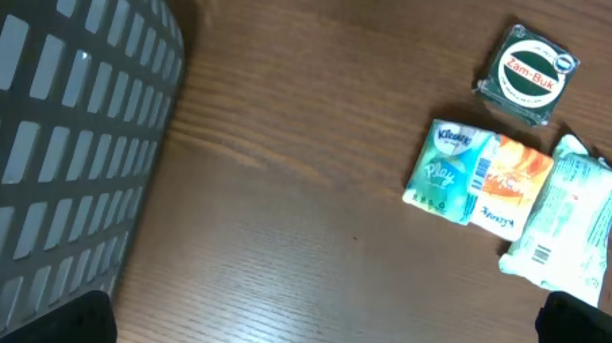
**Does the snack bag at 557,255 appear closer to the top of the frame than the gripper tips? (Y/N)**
Y

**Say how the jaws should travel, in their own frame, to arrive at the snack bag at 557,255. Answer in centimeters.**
right: 18.7cm; down: 14.7cm; forward: 20.8cm

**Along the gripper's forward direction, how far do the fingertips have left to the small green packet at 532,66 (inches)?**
11.2in

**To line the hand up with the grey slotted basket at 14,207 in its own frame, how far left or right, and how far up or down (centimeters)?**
left: 13.2cm; down: 2.8cm

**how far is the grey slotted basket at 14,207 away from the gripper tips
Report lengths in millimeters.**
162mm

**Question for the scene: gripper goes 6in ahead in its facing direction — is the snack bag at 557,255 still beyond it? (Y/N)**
Y

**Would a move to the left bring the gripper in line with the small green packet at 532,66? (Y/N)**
N

